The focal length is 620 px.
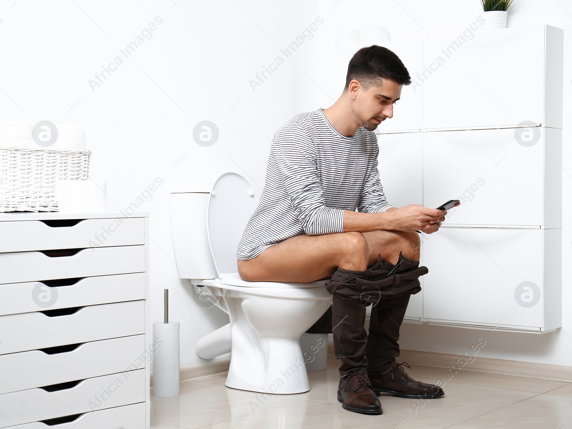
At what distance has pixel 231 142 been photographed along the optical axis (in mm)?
2555

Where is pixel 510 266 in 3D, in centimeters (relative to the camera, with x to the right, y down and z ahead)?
(81, 19, 225)

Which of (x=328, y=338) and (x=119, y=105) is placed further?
(x=328, y=338)

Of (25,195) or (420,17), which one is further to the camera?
(420,17)

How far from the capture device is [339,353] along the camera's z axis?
1910 millimetres

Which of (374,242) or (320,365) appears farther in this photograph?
(320,365)

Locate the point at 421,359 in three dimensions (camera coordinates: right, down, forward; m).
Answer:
(0.56, 0.60, 2.57)

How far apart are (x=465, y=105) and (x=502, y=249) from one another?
55 centimetres

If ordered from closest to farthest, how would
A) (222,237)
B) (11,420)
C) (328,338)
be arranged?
(11,420)
(222,237)
(328,338)

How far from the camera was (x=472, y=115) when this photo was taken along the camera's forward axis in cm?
231

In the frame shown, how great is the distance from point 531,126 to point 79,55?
1.56 m

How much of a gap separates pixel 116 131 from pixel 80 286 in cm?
70

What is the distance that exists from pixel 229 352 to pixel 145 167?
0.77 m

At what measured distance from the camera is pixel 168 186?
2.28 metres

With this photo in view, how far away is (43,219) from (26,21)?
70 cm

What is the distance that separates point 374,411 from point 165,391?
2.34 feet

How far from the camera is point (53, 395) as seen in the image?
152cm

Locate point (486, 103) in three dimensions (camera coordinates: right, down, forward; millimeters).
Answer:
(734, -408, 2282)

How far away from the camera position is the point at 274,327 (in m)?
2.04

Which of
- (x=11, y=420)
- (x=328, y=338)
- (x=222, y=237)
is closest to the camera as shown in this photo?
(x=11, y=420)

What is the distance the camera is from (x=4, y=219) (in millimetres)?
1471

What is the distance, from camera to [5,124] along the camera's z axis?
157 cm

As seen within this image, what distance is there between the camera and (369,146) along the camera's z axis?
2.18 meters
